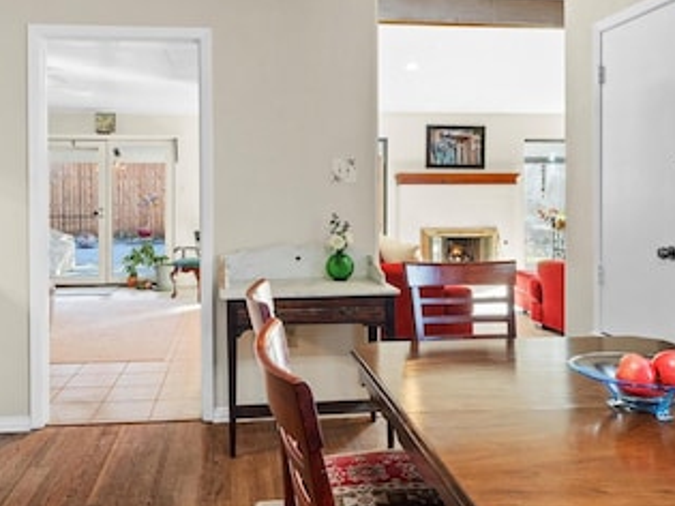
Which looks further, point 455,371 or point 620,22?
point 620,22

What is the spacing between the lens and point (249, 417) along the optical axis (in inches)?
135

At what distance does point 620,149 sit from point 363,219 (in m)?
1.40

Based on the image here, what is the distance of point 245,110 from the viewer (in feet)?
10.9

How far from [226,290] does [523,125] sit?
6401 mm

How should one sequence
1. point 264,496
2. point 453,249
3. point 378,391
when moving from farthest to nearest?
point 453,249 → point 264,496 → point 378,391

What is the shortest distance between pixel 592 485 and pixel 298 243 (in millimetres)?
2525

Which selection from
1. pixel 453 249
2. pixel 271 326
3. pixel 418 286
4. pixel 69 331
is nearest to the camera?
pixel 271 326

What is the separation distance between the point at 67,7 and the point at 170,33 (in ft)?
1.85

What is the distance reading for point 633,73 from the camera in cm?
315

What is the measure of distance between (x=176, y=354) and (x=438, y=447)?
3.94 meters

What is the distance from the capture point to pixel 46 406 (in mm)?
3353

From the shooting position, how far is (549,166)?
8.68 m

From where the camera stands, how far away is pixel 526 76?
7.36 m

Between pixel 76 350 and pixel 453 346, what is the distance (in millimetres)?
3923

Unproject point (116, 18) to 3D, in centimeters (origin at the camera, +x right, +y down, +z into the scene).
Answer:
(-121, -128, 320)

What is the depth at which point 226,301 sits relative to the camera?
3.09 metres

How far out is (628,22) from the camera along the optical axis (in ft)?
10.4

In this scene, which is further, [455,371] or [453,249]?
[453,249]

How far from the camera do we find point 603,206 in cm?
344

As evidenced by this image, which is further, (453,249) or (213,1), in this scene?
(453,249)

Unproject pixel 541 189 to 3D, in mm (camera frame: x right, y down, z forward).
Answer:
(2804, -907, 8664)

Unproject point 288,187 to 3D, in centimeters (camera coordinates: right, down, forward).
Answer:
(-28, -37, 341)
